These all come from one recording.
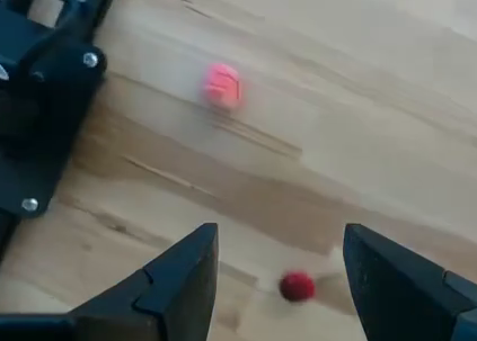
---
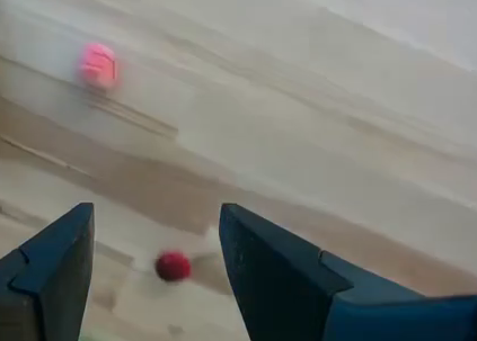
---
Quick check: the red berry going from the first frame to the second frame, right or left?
left

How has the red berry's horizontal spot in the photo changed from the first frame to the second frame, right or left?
left

